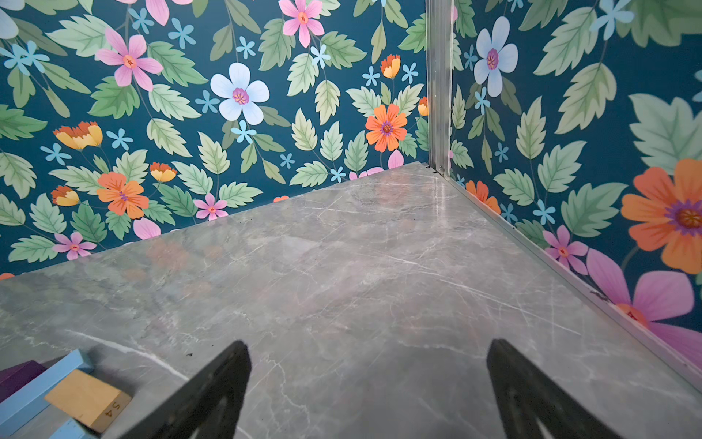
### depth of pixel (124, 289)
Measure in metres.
0.348 metres.

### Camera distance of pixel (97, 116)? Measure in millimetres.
377 millimetres.

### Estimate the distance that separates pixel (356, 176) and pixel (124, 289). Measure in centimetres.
41.2 centimetres.

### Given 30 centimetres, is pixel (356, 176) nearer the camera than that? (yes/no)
No.

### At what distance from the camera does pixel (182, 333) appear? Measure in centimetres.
27.0 centimetres.

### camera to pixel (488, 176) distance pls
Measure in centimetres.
40.7 centimetres.

